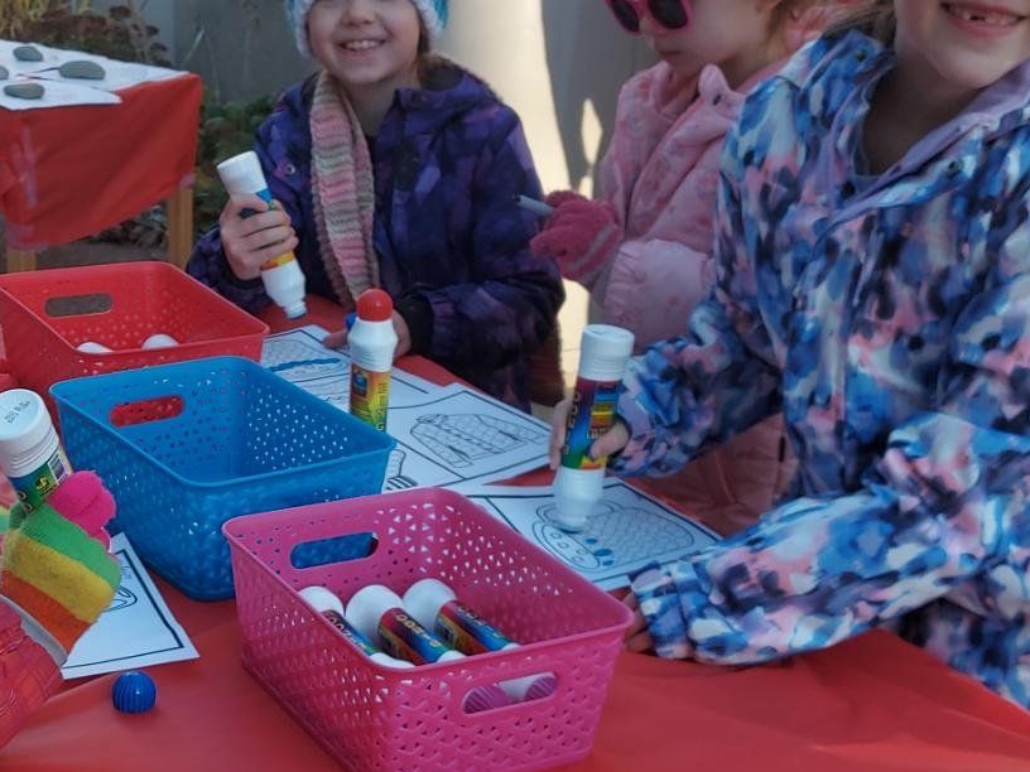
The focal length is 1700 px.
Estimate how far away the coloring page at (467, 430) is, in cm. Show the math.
Endpoints: (390, 434), (548, 435)
Real size ≈ 19.6 cm
Apparent size = sqrt((548 - 390)^2 + (435 - 434)^2) = 158 px
Depth = focal length * real size / apparent size = 1700 * 19.6 / 158 = 210.9 cm
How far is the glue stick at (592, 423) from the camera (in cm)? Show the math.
Endpoints: (610, 325), (571, 529)
Real size ≈ 22.9 cm
Apparent size = sqrt((610 - 571)^2 + (529 - 325)^2) = 208 px
Depth = focal length * real size / apparent size = 1700 * 22.9 / 208 = 187.2 cm
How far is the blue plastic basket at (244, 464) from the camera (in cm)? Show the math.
Endpoints: (65, 449), (395, 449)
Real size ≈ 34.8 cm
Apparent size = 395 - 65 = 330 px
Depth = focal length * real size / apparent size = 1700 * 34.8 / 330 = 179.3 cm
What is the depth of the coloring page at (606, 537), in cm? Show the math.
Endpoints: (473, 499), (717, 541)
Real size ≈ 27.2 cm
Apparent size = sqrt((717 - 473)^2 + (541 - 499)^2) = 248 px
Depth = focal length * real size / apparent size = 1700 * 27.2 / 248 = 186.5 cm
